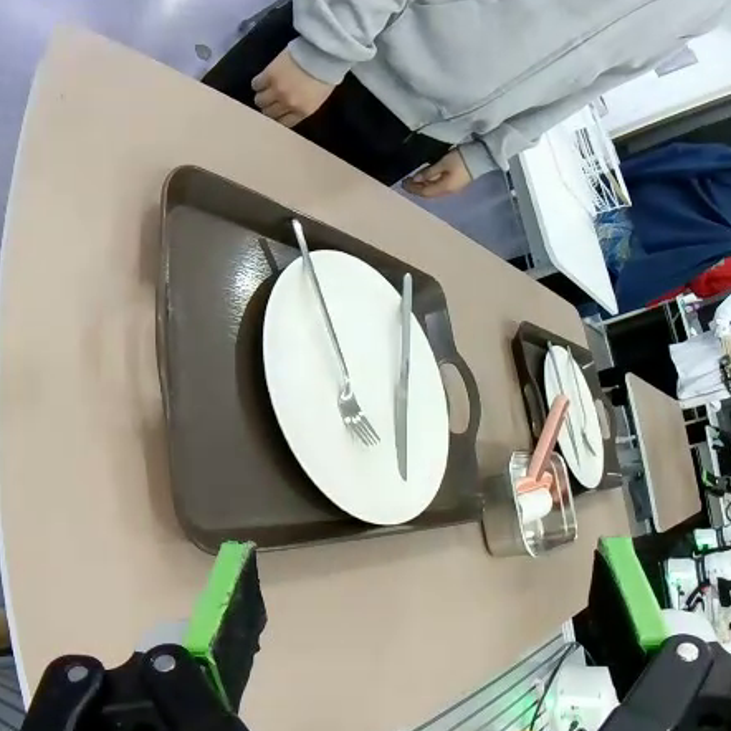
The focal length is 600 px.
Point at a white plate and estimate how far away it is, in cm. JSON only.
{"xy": [587, 468], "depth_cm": 102.6}
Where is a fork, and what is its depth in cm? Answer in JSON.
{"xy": [356, 420], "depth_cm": 52.0}
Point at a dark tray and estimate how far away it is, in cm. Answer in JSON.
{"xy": [242, 487], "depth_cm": 41.3}
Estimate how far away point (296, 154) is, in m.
0.580
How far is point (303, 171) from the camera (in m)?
0.582
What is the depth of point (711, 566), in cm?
198.7
